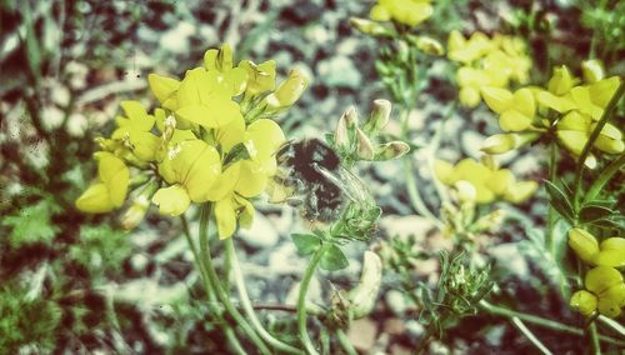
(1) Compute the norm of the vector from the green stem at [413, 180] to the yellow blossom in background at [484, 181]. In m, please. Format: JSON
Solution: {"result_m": 0.031}
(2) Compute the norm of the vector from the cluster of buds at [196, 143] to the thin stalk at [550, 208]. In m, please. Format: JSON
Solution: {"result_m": 0.068}
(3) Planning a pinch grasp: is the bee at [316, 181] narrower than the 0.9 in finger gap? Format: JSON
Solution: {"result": true}
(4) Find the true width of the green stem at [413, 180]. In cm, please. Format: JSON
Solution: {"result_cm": 0.2}
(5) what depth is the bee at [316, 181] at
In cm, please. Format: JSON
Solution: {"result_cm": 17.4}
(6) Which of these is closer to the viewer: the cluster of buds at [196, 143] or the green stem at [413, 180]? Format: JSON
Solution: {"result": "cluster of buds"}
